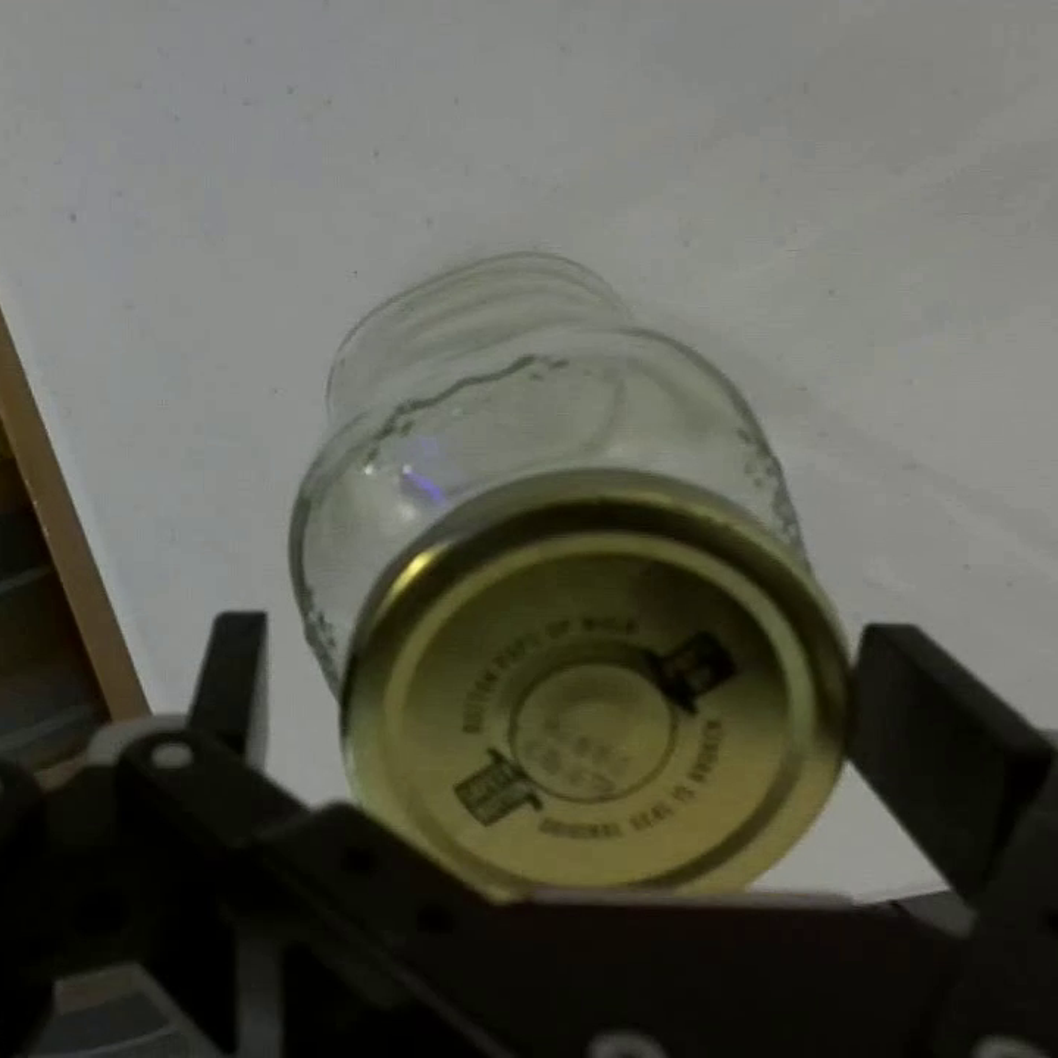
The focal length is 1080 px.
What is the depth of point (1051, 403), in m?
0.294
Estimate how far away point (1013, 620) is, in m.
0.320
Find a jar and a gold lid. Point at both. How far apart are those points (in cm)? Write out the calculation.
Jar: pixel (575, 637), depth ≈ 13.9 cm
Gold lid: pixel (594, 692), depth ≈ 14.1 cm
Difference across the image ≈ 0.8 cm
Depth difference = 14.1 − 13.9 = 0.2 cm
Straight-line distance = √(difference across the image² + depth difference²) = √(0.8² + 0.2²) = 0.8 cm
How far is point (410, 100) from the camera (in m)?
0.269
